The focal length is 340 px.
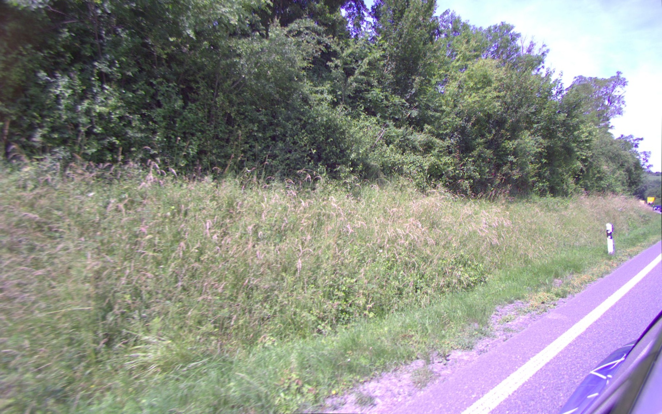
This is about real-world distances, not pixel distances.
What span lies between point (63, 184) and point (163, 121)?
189 cm

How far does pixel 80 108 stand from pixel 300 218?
385cm

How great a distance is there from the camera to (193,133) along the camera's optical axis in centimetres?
650

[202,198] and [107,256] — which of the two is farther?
[202,198]

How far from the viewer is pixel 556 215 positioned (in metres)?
15.2

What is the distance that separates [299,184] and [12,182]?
487 cm

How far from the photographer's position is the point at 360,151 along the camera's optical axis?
29.0 ft

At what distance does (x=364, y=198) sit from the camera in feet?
26.9

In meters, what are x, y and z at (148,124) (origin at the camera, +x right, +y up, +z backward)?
(-3.21, 1.36, -6.15)

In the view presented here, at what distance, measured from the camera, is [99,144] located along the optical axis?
20.3ft

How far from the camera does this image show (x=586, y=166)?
71.3ft

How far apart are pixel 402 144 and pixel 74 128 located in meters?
9.29

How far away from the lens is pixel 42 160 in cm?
505

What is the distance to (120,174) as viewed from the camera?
557cm

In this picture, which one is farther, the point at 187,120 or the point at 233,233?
the point at 187,120

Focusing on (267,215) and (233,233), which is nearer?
(233,233)

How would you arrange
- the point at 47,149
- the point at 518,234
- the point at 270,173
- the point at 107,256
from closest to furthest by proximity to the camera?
the point at 107,256 → the point at 47,149 → the point at 270,173 → the point at 518,234

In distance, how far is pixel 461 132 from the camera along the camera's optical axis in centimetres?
1204

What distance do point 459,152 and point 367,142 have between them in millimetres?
3955

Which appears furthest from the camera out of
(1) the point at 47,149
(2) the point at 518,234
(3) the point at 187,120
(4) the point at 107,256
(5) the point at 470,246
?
(2) the point at 518,234

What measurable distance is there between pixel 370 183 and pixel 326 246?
4.30m

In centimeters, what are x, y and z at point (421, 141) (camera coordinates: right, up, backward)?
(324, 200, -1169)

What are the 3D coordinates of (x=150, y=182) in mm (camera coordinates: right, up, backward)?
(-2655, 294, -5162)
